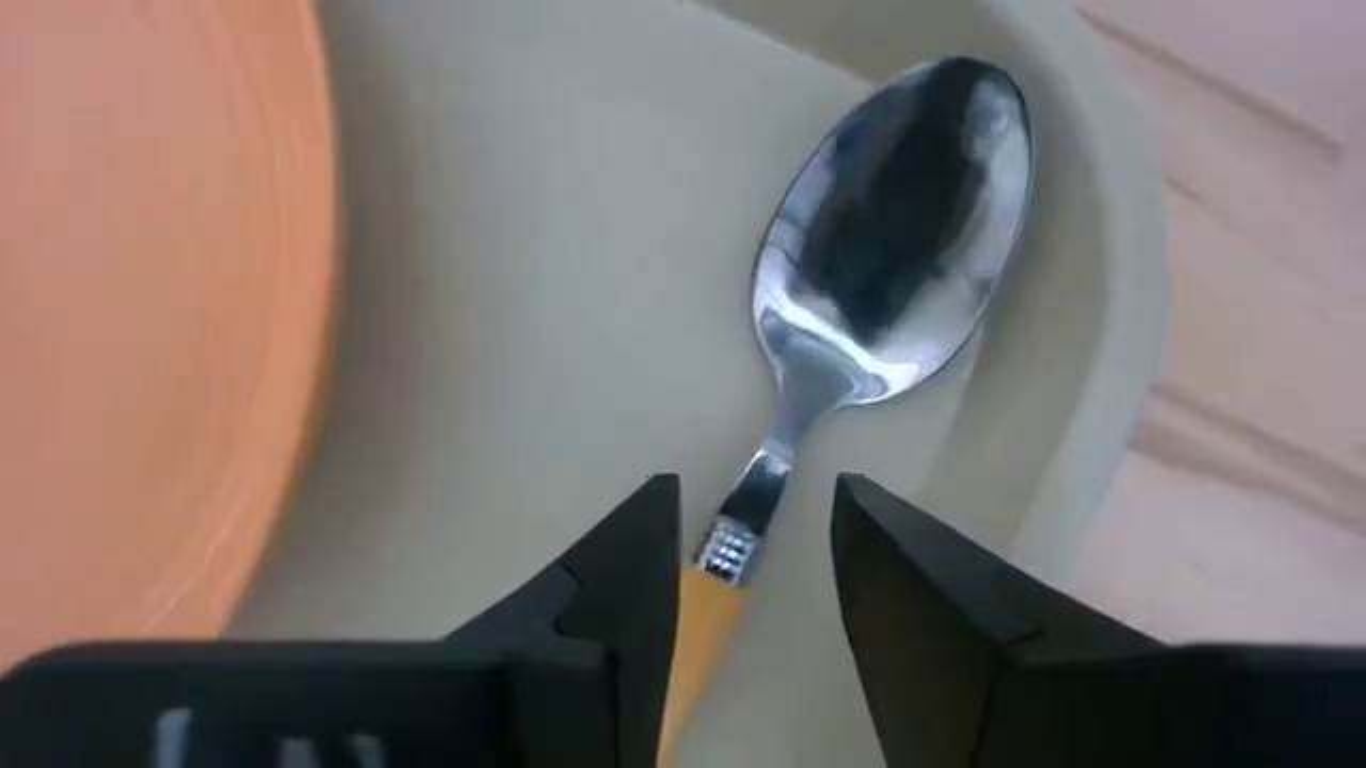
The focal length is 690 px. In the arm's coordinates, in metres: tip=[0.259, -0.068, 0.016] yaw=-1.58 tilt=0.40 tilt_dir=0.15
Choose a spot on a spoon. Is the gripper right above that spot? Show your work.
Spoon: pixel (899, 220)
Going straight down, the gripper lands at: (752, 497)
Gap right in the picture ~ 0.026 m
Gap up in the picture ~ 0.048 m
Picture right, in the arm's axes = (cos(yaw), sin(yaw)) = (cos(-1.58), sin(-1.58)) = (-0.009, -1.000)
Picture up, in the arm's axes = (-sin(yaw), cos(yaw)) = (1.000, -0.009)
Move = gap right * picture right + gap up * picture up = 0.026 * (-0.009, -1.000) + 0.048 * (1.000, -0.009) = (0.048, -0.026) m
Target = tip + move = (0.259, -0.068) + (0.048, -0.026) = (0.307, -0.094) m
Length of the move = sqrt(0.048**2 + (-0.026)**2) = 0.055 m
Lined up (within 0.02 m)? 0.055 >= 0.02, so no
